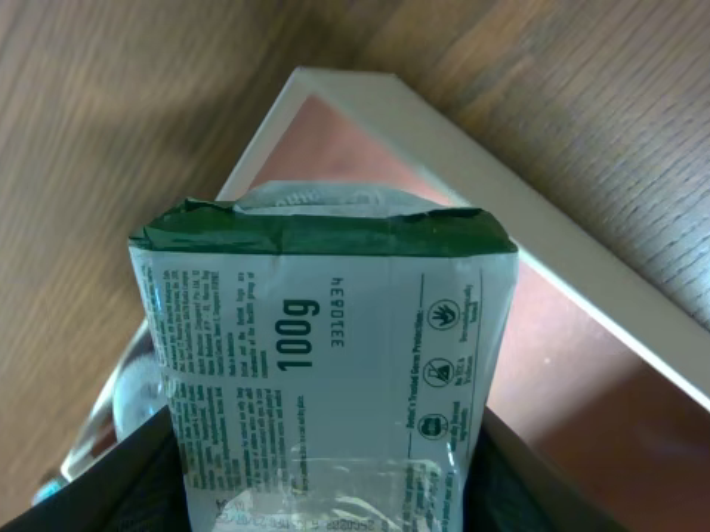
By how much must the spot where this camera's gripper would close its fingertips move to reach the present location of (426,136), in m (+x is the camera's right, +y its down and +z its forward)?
(0.028, -0.074, 0.053)

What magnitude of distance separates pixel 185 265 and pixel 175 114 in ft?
0.610

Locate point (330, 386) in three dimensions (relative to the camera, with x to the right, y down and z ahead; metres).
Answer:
(-0.004, 0.017, 0.069)

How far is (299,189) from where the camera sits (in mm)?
76

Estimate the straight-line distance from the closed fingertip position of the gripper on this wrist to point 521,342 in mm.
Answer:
136

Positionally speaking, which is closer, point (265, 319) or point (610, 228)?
point (265, 319)

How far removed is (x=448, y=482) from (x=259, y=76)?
0.182 meters

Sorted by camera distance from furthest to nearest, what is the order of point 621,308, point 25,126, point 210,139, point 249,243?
1. point 25,126
2. point 210,139
3. point 621,308
4. point 249,243

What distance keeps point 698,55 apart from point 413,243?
0.155 m

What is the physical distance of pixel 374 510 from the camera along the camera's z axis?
76 mm

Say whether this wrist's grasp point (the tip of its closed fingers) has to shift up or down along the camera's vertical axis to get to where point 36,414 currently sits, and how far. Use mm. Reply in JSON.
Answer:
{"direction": "down", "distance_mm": 75}

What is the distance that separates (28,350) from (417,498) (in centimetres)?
33.6

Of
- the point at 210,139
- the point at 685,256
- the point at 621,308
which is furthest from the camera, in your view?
the point at 210,139

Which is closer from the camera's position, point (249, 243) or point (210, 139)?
point (249, 243)

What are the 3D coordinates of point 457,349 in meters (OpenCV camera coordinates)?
(0.014, 0.011, 0.067)

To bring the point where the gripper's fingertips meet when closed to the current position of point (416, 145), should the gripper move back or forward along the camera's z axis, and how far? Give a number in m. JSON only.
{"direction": "forward", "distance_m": 0.029}

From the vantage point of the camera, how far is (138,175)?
240 millimetres

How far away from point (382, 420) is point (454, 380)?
0.012 m

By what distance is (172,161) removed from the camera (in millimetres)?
231

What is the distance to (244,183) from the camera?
132 millimetres

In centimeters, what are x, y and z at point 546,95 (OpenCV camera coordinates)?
(6.8, -6.1, 17.6)

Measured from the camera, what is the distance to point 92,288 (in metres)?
0.277

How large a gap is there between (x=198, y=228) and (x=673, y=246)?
0.179 m

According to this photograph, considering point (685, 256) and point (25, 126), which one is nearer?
point (685, 256)

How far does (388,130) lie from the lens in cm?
11.6

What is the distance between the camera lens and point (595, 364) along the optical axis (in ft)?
0.660

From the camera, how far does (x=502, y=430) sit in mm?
76
